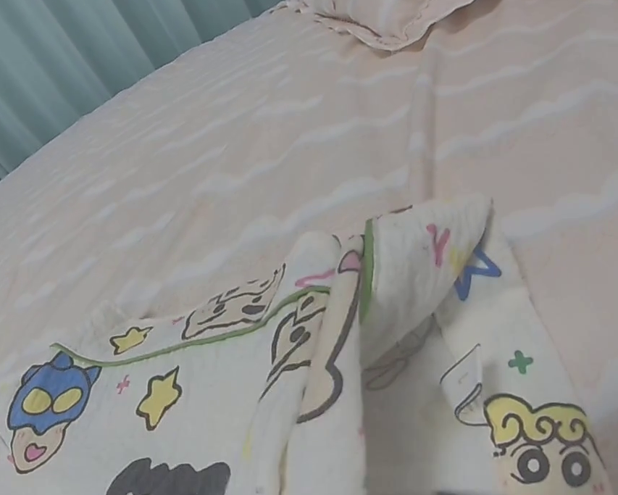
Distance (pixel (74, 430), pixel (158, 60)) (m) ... 1.515
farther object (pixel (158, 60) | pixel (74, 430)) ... pixel (158, 60)
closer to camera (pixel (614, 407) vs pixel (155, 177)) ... pixel (614, 407)
